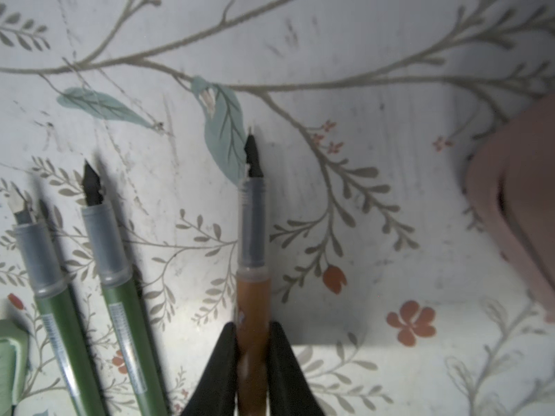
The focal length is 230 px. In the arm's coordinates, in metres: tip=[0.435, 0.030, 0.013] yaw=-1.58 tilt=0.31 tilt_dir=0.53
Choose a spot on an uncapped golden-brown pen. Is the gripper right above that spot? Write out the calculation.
Uncapped golden-brown pen: pixel (253, 284)
Going straight down, the gripper lands at: (257, 337)
Error right in the picture ≈ 0.001 m
Error up in the picture ≈ 0.029 m
Picture right, in the arm's axes = (cos(yaw), sin(yaw)) = (cos(-1.58), sin(-1.58)) = (-0.009, -1.000)
Picture up, in the arm's axes = (-sin(yaw), cos(yaw)) = (1.000, -0.009)
Move = error right × picture right + error up × picture up = 0.001 × (-0.009, -1.000) + 0.029 × (1.000, -0.009) = (0.029, -0.001) m
Goal = tip + move = (0.435, 0.030) + (0.029, -0.001) = (0.464, 0.029) m
Distance to move = √(0.029² + (-0.001)²) = 0.029 m
Lined up (within 0.02 m)? 0.029 ≥ 0.02, so no
